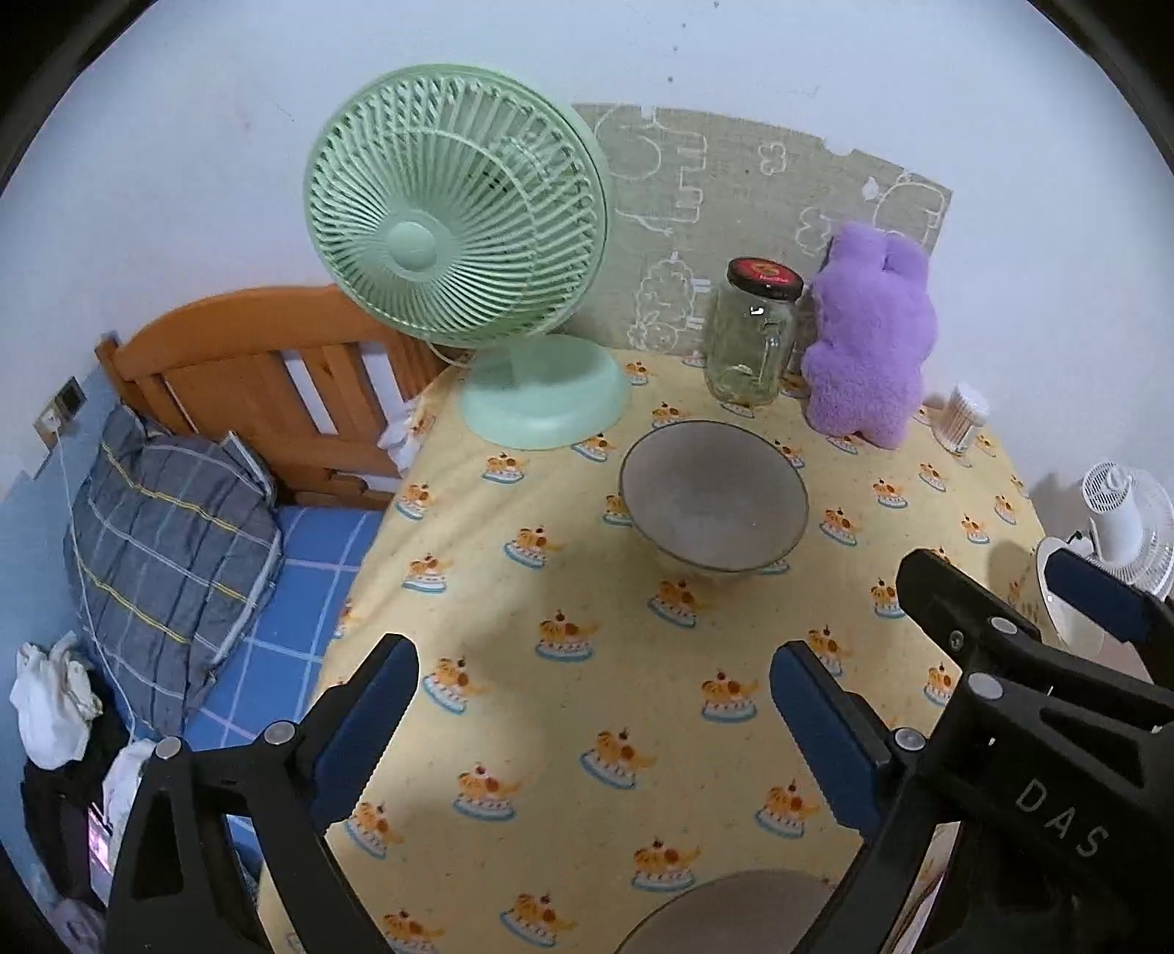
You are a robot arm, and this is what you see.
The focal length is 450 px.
- From the camera's view, a person staring at the purple plush hears 'look at the green desk fan'. Which way do they turn, left or right?
Options: left | right
- left
- As a shutter curtain closes across the frame starting from the left, which is hidden last, the purple plush or the green desk fan?
Options: the green desk fan | the purple plush
- the purple plush
- Of the purple plush and the green desk fan, is the green desk fan the one that isn't nearer the camera?
Options: yes | no
- no
- If you covered the right half of this photo with your hand, would most of the small swab container at x=965, y=419 still be visible?
Options: yes | no
- no
- Within the frame, could more equal-width items be lined up side by side to the left of the small swab container at x=965, y=419 than to its right?
Options: yes | no
- yes
